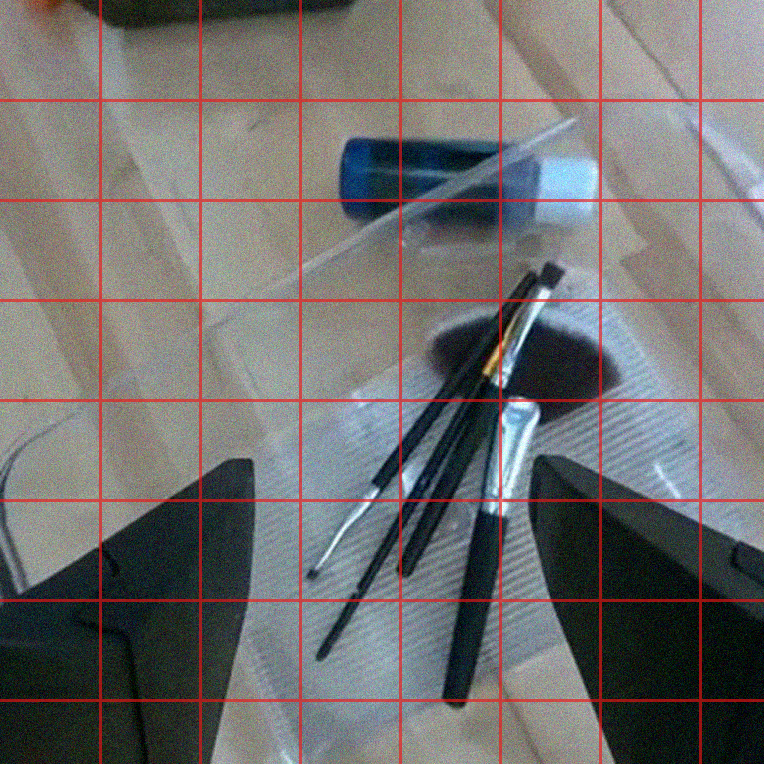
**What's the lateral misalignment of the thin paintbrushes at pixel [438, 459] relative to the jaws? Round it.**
0.03 meters right

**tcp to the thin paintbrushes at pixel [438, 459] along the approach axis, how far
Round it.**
0.15 meters

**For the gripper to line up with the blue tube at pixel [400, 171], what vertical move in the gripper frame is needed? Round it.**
0.04 meters up

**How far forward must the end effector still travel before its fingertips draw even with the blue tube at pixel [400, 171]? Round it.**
0.19 meters

